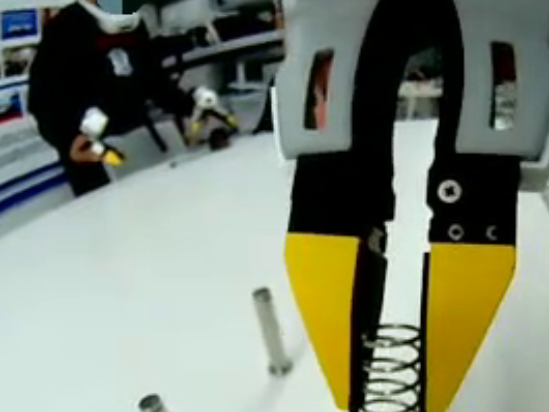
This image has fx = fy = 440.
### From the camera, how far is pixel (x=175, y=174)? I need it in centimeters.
118.2 cm, roughly.

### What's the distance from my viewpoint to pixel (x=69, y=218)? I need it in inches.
It's 37.4 in away.

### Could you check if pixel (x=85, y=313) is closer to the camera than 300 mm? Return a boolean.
False

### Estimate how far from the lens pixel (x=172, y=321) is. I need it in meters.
About 0.370 m.

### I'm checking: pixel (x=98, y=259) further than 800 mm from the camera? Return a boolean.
False

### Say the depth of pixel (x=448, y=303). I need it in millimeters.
92 mm.

